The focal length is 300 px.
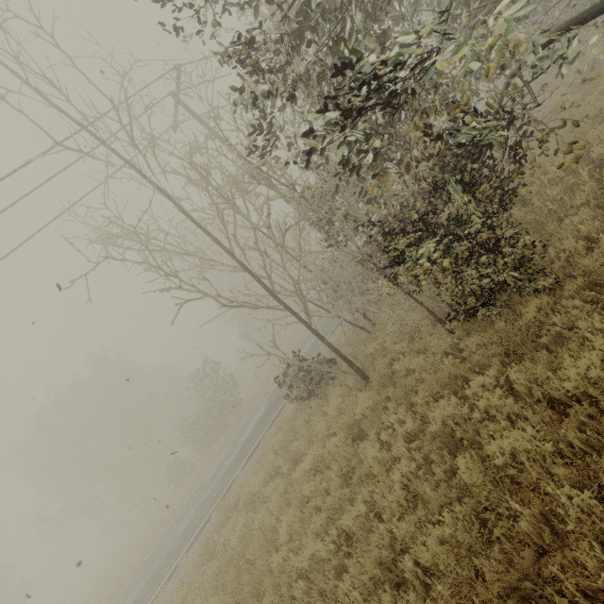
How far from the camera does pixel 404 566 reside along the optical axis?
4020 mm

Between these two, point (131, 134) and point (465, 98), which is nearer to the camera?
point (465, 98)

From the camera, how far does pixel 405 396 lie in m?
6.43

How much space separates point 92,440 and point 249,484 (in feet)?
97.5

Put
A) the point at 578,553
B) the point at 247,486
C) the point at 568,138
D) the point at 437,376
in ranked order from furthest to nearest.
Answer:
the point at 247,486 → the point at 568,138 → the point at 437,376 → the point at 578,553

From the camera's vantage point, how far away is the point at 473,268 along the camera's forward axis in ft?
18.2

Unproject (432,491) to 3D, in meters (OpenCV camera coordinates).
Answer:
(2.04, 2.95, 4.71)

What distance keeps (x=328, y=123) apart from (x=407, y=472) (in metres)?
6.57

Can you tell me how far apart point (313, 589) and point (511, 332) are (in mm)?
5351

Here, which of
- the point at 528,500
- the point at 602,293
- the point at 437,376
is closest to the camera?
the point at 528,500

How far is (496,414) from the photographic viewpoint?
4254 mm

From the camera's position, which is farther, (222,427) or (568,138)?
(222,427)

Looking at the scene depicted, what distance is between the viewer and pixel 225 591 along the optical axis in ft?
23.5

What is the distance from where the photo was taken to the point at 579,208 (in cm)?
624

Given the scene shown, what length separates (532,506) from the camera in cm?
323

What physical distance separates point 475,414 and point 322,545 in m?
3.38

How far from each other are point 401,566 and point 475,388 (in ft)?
8.89

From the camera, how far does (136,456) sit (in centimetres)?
2956

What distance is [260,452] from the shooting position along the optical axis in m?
13.4

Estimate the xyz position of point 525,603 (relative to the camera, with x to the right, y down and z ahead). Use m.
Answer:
(1.98, 2.68, 2.68)

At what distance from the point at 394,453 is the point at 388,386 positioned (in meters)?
2.48

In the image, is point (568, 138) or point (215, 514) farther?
point (215, 514)

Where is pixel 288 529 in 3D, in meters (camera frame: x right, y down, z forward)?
(-0.30, 4.93, 6.54)
